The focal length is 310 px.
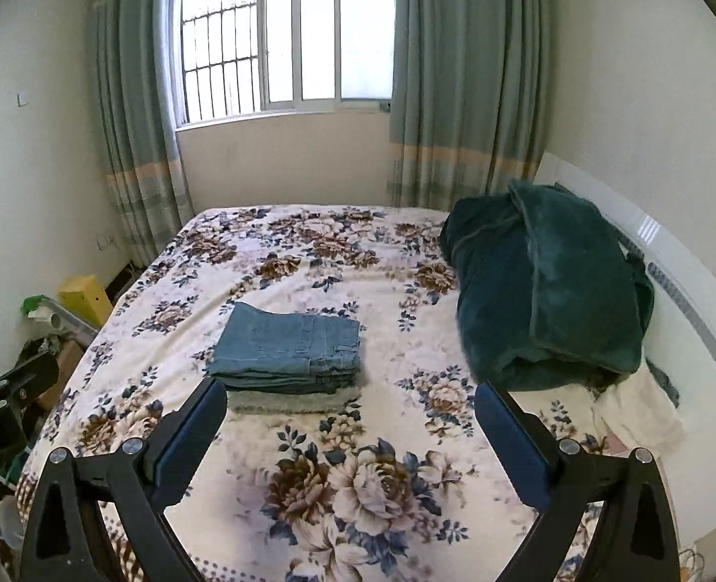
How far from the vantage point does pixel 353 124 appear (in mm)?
1488

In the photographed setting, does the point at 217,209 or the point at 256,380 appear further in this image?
the point at 217,209

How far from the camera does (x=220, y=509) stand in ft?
1.469

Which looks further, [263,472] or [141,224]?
[141,224]

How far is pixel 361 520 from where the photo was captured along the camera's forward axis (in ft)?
1.534

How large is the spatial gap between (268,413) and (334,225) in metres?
0.922

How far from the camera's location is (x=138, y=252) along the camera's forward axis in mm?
1840

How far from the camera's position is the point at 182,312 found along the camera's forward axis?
2.982 ft

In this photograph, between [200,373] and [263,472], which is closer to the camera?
[263,472]

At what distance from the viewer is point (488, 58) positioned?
1.112 metres

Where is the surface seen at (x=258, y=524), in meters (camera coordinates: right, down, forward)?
(-0.191, 0.454, 0.437)

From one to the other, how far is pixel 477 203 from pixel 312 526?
107.9 centimetres

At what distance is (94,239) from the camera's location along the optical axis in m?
1.480

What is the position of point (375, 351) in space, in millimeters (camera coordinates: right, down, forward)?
(50, 167, 827)

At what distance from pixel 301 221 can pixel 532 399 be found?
1.199 meters

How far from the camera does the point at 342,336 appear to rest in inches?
26.89

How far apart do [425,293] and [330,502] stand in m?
0.714
